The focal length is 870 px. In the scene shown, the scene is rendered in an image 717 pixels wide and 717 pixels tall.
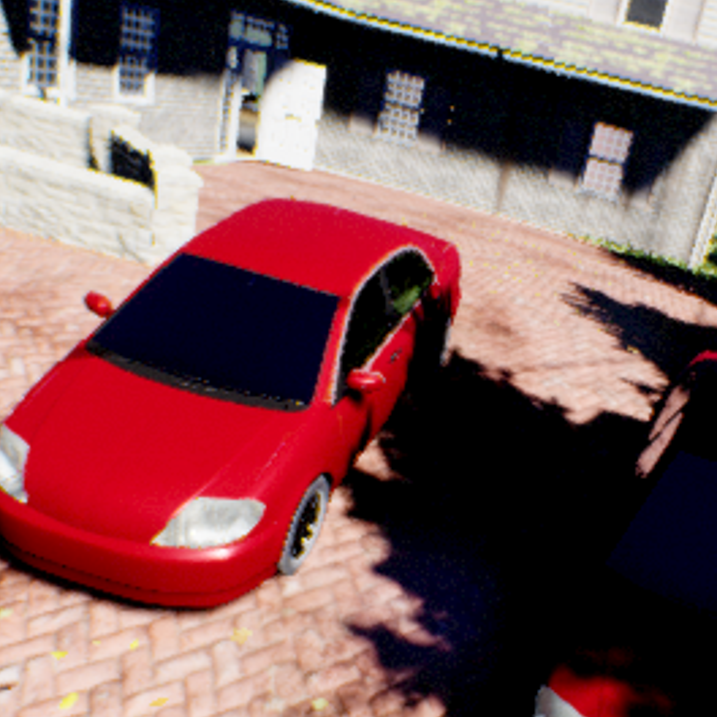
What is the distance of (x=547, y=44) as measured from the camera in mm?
18804

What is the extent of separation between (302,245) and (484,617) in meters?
3.14

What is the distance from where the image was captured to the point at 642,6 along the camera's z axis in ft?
90.9

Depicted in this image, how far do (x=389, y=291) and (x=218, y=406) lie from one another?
1.89 m

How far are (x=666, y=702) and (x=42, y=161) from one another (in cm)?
871

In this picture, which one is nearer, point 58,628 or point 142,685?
point 142,685

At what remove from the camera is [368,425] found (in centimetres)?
666

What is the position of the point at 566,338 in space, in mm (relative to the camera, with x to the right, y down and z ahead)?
(2527, -225, 10213)

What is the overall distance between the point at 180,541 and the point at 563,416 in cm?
441

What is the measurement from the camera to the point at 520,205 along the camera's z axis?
20.6 m

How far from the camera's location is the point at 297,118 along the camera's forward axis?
20.7m

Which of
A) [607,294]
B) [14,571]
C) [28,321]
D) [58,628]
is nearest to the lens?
[58,628]

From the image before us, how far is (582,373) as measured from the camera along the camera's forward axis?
9421mm

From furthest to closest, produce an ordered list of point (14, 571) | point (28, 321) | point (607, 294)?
point (607, 294), point (28, 321), point (14, 571)

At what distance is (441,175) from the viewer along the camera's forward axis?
69.8 feet

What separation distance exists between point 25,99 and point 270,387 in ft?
29.9

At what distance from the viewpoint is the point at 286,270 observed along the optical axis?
6655 mm

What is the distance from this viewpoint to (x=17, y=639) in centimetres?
537

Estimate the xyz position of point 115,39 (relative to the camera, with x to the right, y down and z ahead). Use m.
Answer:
(-3.76, -5.11, 15.99)

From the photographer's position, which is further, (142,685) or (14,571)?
(14,571)

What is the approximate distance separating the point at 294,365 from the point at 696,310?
921 cm

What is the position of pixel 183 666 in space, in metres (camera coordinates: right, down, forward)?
(-0.99, 1.84, 5.23)
